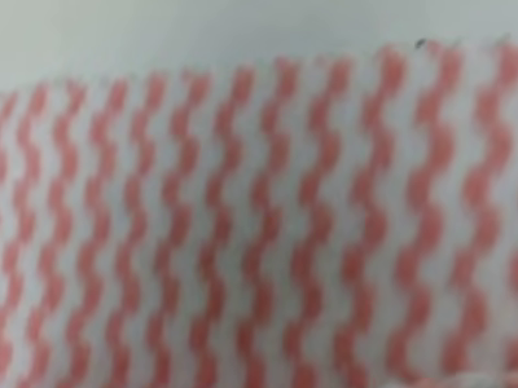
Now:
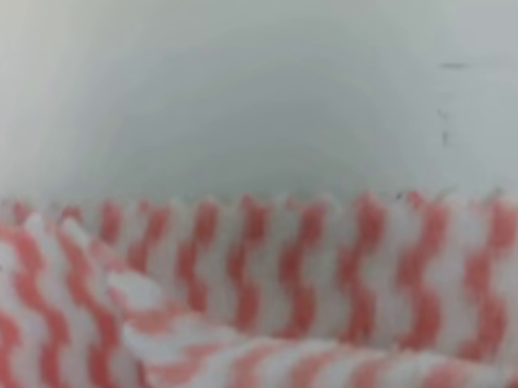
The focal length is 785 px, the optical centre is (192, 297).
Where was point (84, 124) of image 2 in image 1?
[129, 11]
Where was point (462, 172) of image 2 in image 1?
[470, 22]
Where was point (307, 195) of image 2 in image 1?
[332, 54]
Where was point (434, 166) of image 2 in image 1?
[445, 18]
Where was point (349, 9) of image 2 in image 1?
out of view
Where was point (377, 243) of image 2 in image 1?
[395, 88]
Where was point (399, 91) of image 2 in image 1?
out of view
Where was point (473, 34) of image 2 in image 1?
out of view
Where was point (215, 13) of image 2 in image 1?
out of view
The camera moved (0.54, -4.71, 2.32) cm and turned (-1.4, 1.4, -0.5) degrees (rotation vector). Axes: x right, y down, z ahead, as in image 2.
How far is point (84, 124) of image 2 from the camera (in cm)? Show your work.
In image 1: (129, 11)
Lens distortion: small
With the camera's turn undone = (129, 11) rotated by (1.4, -1.4, 0.5) degrees = (112, -12)
Disparity in y = -12 - 124 = -136 px
Pixels from centre = -12 - 297 = -309 px
Depth = (focal length · move down - pixels from centre · move ahead) / disparity = (785 · (-4.71) - (-309) · 2.32) / (-136) = (-3697.35 - (-716.88)) / (-136) = -2980.47 / (-136) = 21.9 cm
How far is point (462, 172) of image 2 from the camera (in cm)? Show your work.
In image 1: (470, 22)
Lens distortion: small
With the camera's turn undone = (470, 22) rotated by (1.4, -1.4, 0.5) degrees = (453, 5)
Disparity in y = 5 - 172 = -167 px
Pixels from centre = 5 - 297 = -292 px
Depth = (focal length · move down - pixels from centre · move ahead) / disparity = (785 · (-4.71) - (-292) · 2.32) / (-167) = (-3697.35 - (-677.44)) / (-167) = -3019.91 / (-167) = 18.1 cm
